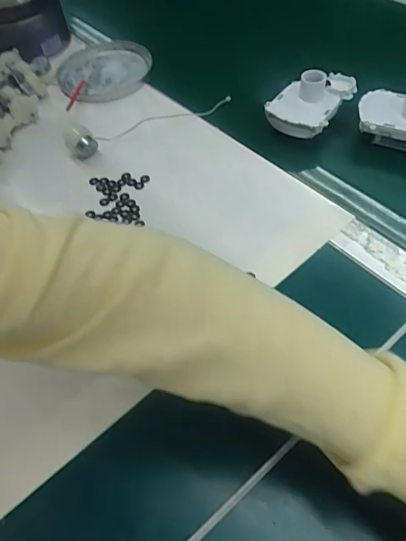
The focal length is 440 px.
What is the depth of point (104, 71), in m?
0.61
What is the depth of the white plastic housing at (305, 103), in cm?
51.6
